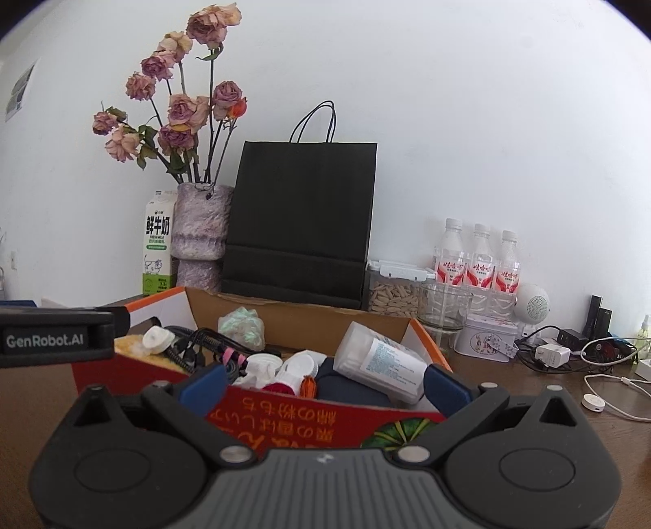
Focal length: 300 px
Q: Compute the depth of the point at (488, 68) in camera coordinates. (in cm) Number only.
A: 47.4
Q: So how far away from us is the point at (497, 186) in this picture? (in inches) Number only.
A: 20.8
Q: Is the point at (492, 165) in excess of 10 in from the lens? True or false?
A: true
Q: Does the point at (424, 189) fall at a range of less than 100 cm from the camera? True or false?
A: true
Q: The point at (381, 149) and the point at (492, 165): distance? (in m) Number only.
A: 0.239
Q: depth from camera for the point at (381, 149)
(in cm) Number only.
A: 56.0
